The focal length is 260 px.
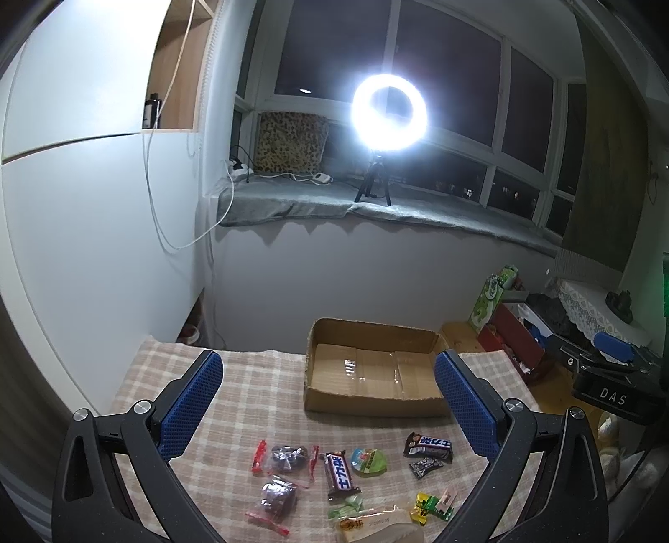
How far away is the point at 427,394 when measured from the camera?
40.5 centimetres

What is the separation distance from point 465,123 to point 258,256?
155.6 cm

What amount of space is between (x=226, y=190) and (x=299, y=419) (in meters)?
0.669

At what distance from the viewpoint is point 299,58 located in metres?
1.059

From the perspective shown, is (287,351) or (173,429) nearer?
(173,429)

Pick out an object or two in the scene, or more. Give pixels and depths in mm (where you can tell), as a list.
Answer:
- table (251, 389): 383 mm
- cardboard box (372, 370): 453 mm
- green round jelly cup (369, 460): 281 mm
- pale wrapped pastry (372, 524)
- brown chocolate bar (341, 474): 258 mm

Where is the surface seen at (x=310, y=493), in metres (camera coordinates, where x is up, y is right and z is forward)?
(-0.276, -0.024, 0.243)

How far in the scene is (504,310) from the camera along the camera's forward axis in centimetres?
84.2

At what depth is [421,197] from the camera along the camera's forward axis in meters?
1.186

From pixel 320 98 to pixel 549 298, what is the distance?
163.3 cm

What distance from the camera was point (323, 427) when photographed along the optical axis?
0.343 m

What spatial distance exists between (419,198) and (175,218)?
1.043 m

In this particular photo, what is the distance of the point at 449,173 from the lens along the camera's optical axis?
1473 millimetres

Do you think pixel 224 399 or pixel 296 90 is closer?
pixel 224 399

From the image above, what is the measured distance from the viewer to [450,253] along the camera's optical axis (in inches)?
34.36

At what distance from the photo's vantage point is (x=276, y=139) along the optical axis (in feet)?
3.976

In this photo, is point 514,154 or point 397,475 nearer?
point 397,475

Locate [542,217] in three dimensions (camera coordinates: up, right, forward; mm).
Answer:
(515, 1824, 1605)
